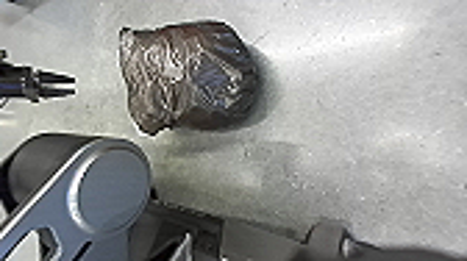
i need the depth for the bag located at (x=190, y=79)
[cm] Roughly is fine. Number only.
53
The bag located at (x=190, y=79) — how wide is it in reality (cm)? Roughly is fine. Number only.
31
